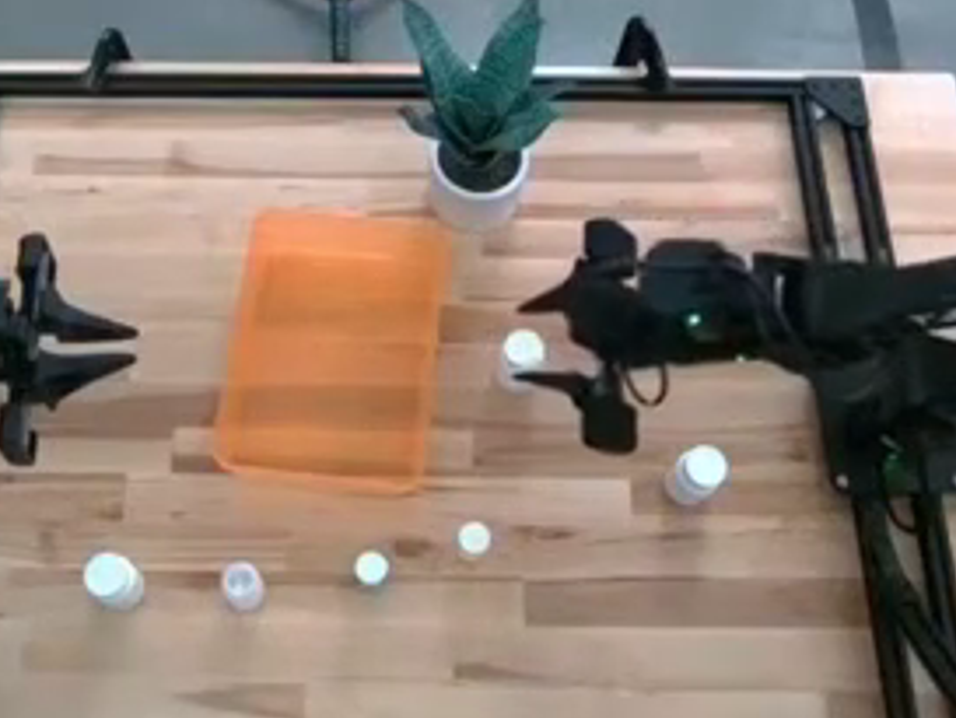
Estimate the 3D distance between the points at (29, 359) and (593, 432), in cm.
44.6
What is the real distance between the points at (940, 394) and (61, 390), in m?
0.699
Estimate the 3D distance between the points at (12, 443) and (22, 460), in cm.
2.7
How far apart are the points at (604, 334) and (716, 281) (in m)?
0.098
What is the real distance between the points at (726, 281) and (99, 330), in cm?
48.3
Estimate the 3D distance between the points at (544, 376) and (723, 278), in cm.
20.1
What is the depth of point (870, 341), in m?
0.794
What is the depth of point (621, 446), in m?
0.890
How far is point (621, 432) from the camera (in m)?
0.883
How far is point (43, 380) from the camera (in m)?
0.851
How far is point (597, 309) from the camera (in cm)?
84.0
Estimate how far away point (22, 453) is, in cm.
82.7
